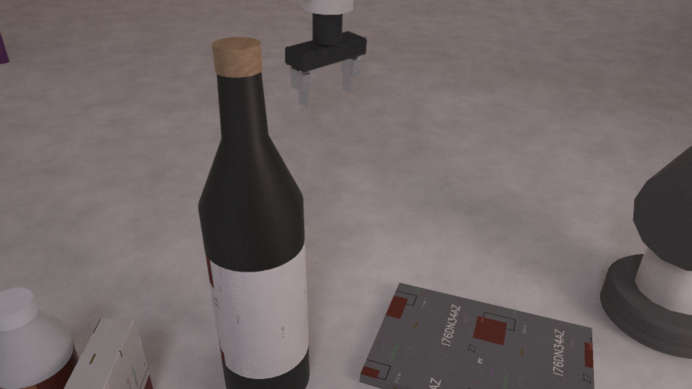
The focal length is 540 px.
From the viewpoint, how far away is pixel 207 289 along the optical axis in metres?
0.59

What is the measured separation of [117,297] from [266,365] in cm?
23.6

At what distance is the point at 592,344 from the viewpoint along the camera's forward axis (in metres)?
0.53

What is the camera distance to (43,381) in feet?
1.26

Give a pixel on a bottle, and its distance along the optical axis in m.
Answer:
(253,235), 0.366 m

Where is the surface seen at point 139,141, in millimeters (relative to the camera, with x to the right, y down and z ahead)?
(-349, -89, 911)

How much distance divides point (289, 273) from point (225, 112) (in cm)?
12.7

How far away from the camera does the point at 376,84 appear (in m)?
1.17

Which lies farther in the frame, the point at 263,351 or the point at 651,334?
the point at 651,334

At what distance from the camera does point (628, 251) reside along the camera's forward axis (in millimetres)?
657

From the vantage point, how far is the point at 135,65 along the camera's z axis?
126.3 centimetres

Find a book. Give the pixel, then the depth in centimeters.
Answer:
(474, 346), 50.9 centimeters

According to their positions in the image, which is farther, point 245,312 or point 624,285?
point 624,285

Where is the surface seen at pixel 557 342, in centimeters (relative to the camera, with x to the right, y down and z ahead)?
(20.1, 14.1, 51.5)

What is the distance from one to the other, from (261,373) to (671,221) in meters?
0.38

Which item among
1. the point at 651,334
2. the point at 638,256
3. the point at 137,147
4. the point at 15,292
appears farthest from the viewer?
the point at 137,147

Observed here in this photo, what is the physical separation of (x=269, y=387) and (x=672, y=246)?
372 mm

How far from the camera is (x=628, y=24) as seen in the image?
1662 millimetres

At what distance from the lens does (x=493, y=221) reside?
712mm
